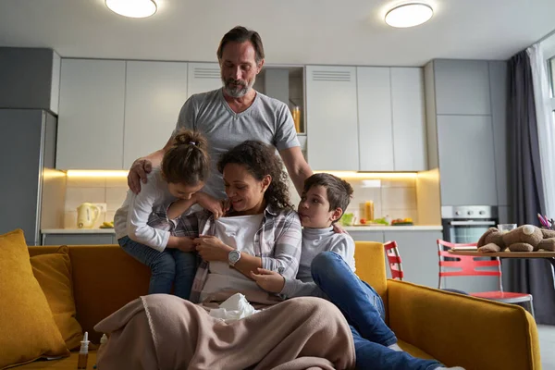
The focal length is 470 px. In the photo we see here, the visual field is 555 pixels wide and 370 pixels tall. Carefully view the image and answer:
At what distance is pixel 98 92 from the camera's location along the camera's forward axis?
15.1 feet

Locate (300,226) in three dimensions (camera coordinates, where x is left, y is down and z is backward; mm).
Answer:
(-84, 153, -1735)

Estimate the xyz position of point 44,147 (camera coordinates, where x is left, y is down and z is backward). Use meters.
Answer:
(2.15, -0.35, -4.31)

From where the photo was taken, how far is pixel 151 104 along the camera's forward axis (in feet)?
15.3

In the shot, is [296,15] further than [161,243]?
Yes

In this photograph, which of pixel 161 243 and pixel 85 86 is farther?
pixel 85 86

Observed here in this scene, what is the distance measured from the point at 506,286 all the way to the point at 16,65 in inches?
202

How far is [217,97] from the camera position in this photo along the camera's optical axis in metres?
2.03

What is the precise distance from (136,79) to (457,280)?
369cm

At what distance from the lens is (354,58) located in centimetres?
472

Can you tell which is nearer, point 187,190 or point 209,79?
point 187,190

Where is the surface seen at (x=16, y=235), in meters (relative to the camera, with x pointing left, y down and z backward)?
(0.97, 0.19, -1.73)

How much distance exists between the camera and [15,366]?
147 centimetres

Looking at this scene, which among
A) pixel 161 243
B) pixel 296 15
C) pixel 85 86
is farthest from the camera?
pixel 85 86

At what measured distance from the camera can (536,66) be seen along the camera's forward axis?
14.4 feet

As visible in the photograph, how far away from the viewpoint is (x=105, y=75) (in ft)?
15.2

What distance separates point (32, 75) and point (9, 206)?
1239mm

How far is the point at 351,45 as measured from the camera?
4395 mm

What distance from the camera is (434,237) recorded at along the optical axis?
4.45m

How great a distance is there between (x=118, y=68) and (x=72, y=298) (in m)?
3.37

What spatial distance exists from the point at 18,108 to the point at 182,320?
13.0ft

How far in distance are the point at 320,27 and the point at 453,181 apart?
1998 millimetres

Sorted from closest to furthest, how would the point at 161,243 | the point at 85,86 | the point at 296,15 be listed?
the point at 161,243, the point at 296,15, the point at 85,86
